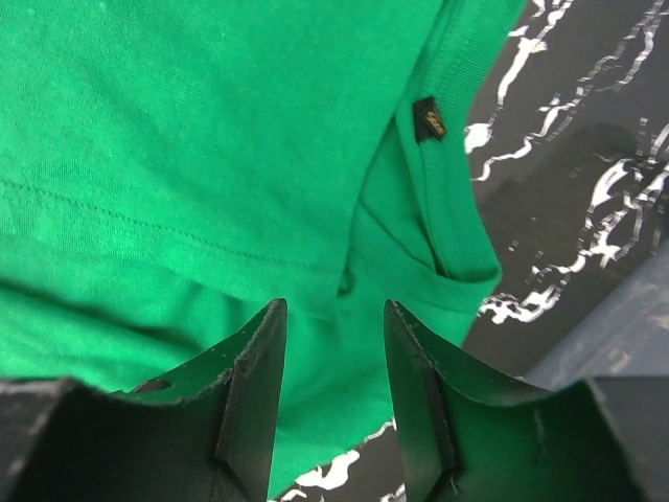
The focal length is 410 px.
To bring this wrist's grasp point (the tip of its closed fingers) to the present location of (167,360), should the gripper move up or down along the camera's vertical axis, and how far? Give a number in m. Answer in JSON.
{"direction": "down", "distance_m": 0.026}

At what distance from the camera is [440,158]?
0.18 meters

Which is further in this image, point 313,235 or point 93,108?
point 313,235

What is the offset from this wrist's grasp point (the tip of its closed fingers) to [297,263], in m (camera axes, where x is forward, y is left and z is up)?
(0.020, 0.015, 0.016)

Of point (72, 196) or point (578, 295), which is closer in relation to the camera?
point (72, 196)

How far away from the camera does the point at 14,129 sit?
0.445 feet

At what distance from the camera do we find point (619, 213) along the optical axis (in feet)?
0.74

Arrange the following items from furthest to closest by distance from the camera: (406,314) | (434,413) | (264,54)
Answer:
(264,54), (406,314), (434,413)

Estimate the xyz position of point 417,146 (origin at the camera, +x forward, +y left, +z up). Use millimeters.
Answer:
(173, -33, 46)

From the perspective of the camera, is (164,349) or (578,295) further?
(578,295)

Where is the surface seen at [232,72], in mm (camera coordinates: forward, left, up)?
(146, 38, 66)

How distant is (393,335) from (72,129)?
126mm

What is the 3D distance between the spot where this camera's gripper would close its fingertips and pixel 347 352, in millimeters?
62

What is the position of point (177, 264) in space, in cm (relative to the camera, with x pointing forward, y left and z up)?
(16.2, 6.4, -0.3)

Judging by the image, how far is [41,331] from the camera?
156 millimetres

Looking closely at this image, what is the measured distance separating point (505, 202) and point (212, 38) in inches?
5.94

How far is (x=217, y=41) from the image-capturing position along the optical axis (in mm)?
142

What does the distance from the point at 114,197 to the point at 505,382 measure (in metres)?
0.14

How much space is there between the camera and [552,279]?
229 millimetres

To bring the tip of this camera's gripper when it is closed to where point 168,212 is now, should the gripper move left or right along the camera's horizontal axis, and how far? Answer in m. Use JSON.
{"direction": "left", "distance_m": 0.061}

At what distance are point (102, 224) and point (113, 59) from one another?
5.7cm

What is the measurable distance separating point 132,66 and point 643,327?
31.4 cm

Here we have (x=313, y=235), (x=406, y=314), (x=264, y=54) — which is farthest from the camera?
(x=313, y=235)

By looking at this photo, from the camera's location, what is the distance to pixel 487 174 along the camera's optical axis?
0.20 meters

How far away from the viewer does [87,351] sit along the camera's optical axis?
0.537 feet

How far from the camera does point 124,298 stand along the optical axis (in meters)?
0.17

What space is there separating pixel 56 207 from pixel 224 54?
82 mm
